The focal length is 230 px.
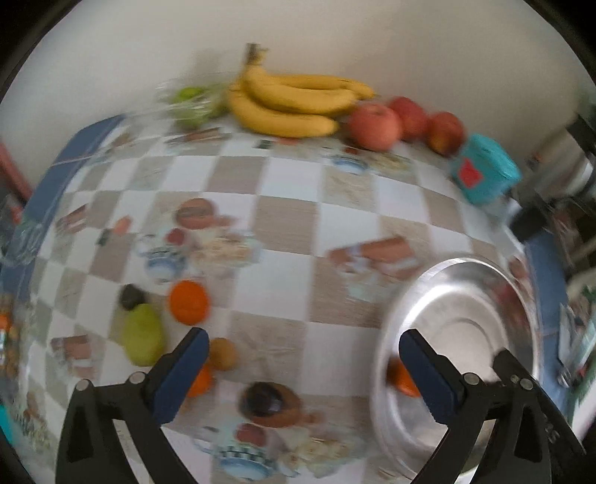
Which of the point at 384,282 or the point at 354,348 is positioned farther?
the point at 384,282

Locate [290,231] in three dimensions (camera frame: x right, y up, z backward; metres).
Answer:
(-0.012, 0.030, -0.226)

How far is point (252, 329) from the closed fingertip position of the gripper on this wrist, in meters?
0.075

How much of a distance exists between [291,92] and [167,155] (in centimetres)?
19.6

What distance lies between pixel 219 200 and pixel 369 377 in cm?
23.5

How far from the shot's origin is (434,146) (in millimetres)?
307

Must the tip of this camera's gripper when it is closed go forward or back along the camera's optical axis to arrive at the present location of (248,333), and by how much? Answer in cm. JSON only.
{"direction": "forward", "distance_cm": 5.5}

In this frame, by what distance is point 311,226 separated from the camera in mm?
230

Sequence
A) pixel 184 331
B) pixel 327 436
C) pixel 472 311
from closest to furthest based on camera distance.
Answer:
1. pixel 327 436
2. pixel 184 331
3. pixel 472 311

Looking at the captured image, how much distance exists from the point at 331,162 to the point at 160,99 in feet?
1.208

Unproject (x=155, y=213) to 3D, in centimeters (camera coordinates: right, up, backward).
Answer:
(-17.3, 5.7, -22.7)

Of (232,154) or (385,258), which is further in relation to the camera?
(232,154)

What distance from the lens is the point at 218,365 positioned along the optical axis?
0.508 ft

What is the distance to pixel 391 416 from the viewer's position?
0.156 meters

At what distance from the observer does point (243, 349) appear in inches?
7.08

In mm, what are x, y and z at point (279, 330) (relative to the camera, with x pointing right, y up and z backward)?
(-19, -59, -189)

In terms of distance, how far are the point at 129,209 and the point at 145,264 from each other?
0.093 meters

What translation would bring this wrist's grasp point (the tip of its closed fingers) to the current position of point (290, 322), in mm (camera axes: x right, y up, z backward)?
(-10, -17, -62)

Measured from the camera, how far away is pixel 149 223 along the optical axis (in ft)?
0.727

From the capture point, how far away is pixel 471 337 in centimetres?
19.3

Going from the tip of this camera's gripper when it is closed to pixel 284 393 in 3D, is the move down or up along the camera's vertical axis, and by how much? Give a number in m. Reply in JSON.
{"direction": "down", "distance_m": 0.075}

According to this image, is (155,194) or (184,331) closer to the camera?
(184,331)

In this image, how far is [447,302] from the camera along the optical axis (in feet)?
0.672

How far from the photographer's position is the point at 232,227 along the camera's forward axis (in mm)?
225

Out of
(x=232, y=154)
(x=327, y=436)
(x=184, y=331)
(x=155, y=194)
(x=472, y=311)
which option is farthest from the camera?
(x=232, y=154)

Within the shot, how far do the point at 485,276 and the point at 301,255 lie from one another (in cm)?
21.1

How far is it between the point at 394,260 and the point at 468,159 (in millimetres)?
212
